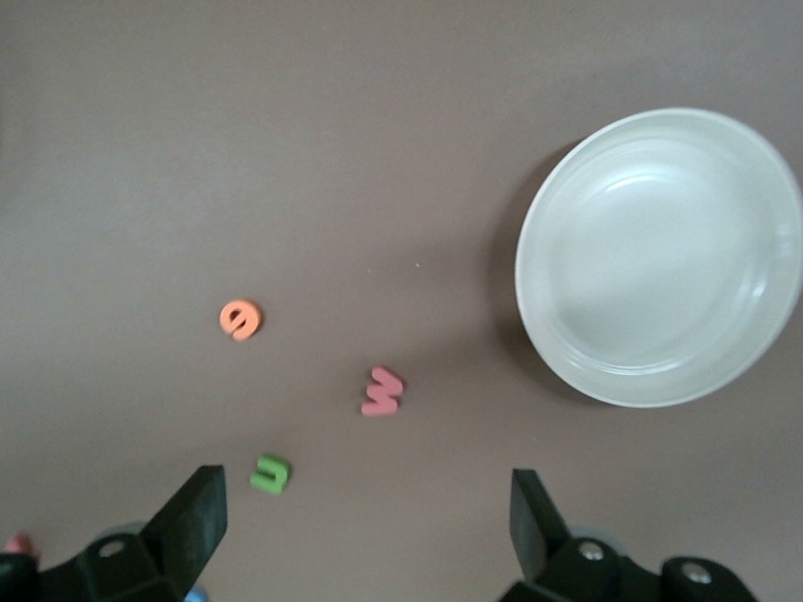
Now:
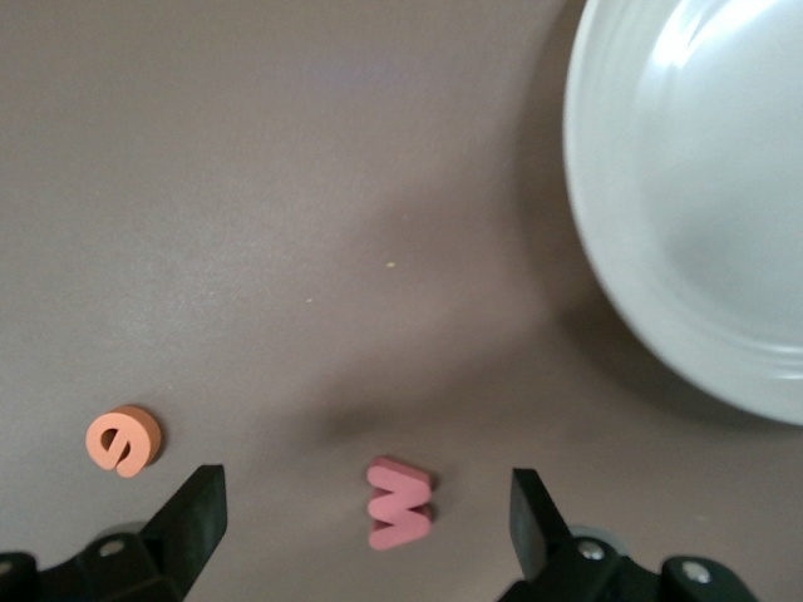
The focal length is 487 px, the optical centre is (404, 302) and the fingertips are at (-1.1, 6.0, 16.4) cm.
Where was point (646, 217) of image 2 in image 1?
[552, 289]
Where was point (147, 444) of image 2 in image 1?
[254, 324]
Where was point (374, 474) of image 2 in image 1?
[375, 371]
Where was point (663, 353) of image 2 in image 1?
[545, 360]
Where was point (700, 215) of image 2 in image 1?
[579, 295]
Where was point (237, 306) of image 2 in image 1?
[324, 263]
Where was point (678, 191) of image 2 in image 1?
[570, 280]
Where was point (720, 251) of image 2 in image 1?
[587, 314]
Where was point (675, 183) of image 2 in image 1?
[570, 276]
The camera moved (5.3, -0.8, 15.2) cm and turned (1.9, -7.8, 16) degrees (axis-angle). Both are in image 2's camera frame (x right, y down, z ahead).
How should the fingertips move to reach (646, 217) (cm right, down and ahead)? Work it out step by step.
Match in image 1: (552, 289)
Lens distortion: small, but the parallax is too slight for a reliable depth
Estimated depth ~ 16.5 cm
Right of the camera = (x - centre x) * depth / focal length = (646 - 404) * 16.5 / 487 = 8.2 cm
Down from the camera = (y - centre y) * depth / focal length = (217 - 302) * 16.5 / 487 = -2.9 cm
From the fingertips = (right, down, depth) - fingertips = (8.2, -2.9, 16.5) - (-1.1, 6.0, 16.4) = (9.3, -8.9, 0.1) cm
Would the fingertips close on that exact spot? no
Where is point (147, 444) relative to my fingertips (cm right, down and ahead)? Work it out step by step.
Match in image 1: (254, 324)
Lens distortion: small
Corrected for the turn = (254, 324) rotated by (-1.9, 7.8, -16) degrees = (337, 370)
Disparity in x = 337 - 147 = 190 px
Pixels from centre = 337 - 404 = -67 px
Depth = (focal length * move right - pixels from centre * move ahead) / disparity = (487 * 5.3 - (-67) * 15.2) / 190 = (2581.1 - (-1018.4)) / 190 = 3599.5 / 190 = 18.9 cm
Right of the camera ~ -10.1 cm
Down from the camera ~ 5.6 cm
From the fingertips = (right, down, depth) - fingertips = (-10.1, 5.6, 18.9) - (-1.1, 6.0, 16.4) = (-9.0, -0.4, 2.5) cm
Would the fingertips close on that exact spot? no
